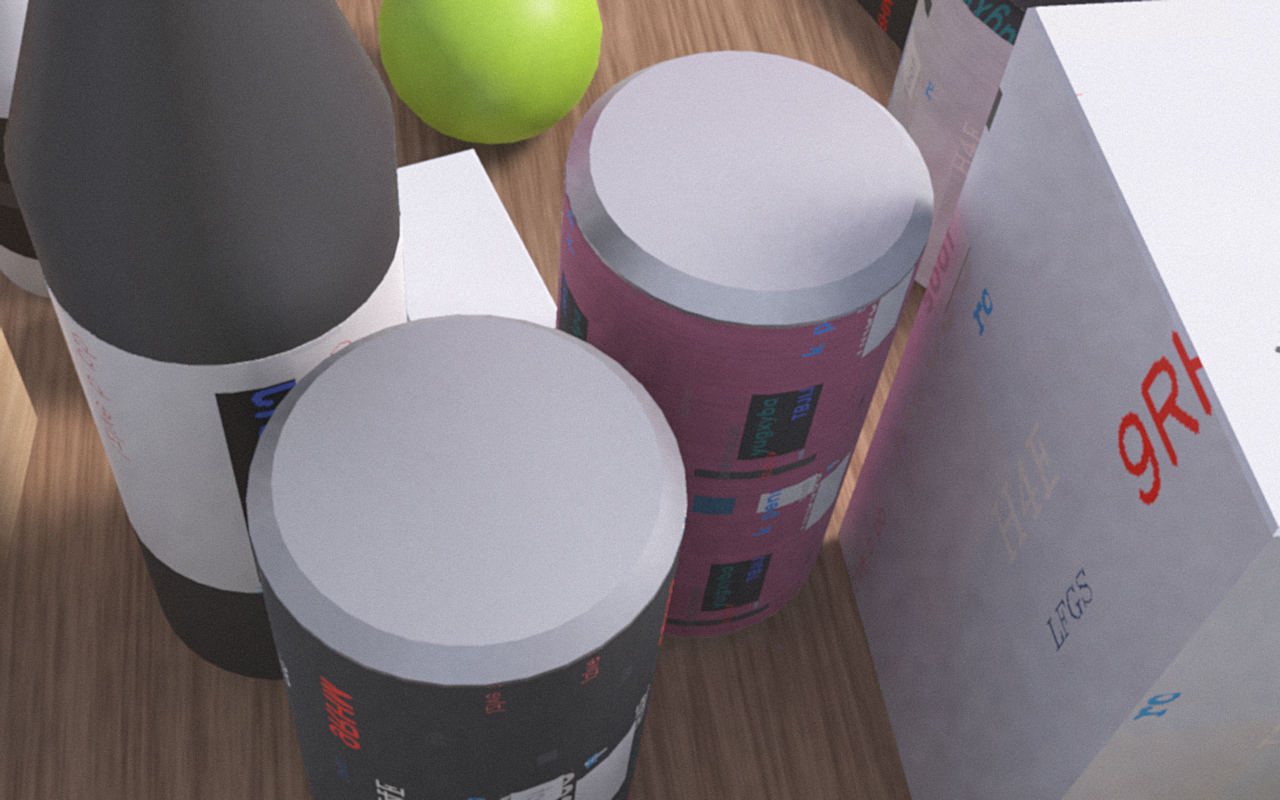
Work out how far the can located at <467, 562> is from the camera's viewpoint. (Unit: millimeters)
223 millimeters
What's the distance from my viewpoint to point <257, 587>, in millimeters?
307 millimeters
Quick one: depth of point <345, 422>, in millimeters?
236 millimeters
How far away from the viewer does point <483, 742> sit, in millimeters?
233 millimeters
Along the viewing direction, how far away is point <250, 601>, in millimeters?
312 millimeters
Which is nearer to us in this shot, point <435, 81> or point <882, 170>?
point <882, 170>
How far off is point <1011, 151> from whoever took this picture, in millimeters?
254 millimeters
